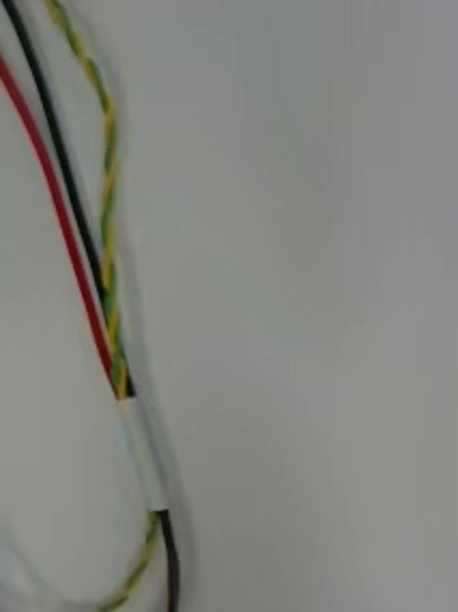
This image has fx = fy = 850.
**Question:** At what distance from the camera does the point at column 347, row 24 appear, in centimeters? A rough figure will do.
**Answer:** Around 14cm.

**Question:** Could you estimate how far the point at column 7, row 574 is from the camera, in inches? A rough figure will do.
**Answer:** Around 7in.

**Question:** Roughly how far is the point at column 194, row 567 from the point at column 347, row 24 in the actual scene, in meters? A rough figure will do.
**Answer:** Around 0.11m.

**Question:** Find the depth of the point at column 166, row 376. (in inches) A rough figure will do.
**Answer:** Around 6in.

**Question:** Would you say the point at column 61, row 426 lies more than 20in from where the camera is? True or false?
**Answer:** False.

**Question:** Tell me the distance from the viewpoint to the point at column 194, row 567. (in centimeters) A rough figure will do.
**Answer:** Around 17cm.

